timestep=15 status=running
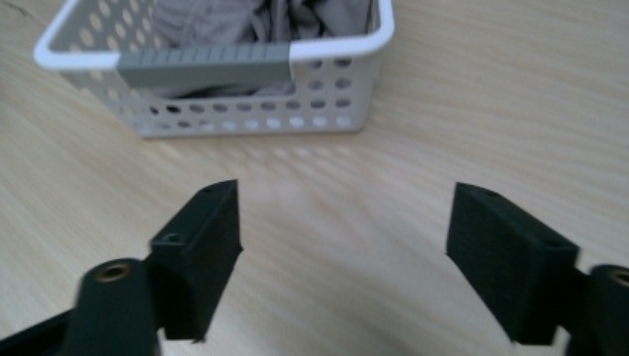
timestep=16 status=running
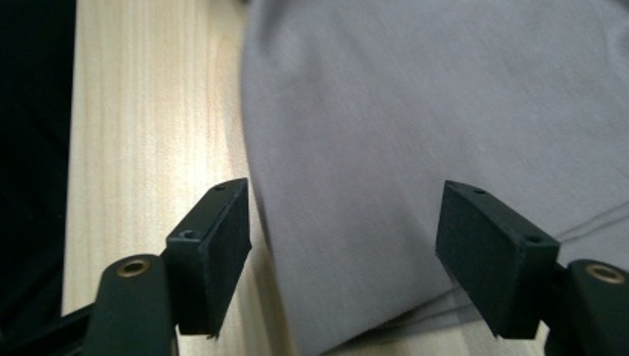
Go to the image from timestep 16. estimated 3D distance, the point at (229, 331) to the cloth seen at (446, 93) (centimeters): 13.0
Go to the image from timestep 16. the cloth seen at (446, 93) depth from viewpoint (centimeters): 14.8
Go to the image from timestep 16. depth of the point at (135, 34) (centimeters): 15.5
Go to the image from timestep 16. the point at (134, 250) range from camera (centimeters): 11.5
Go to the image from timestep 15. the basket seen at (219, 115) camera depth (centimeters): 19.9
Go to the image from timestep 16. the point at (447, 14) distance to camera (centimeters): 16.7
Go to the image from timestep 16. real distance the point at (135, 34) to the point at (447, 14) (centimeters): 15.5
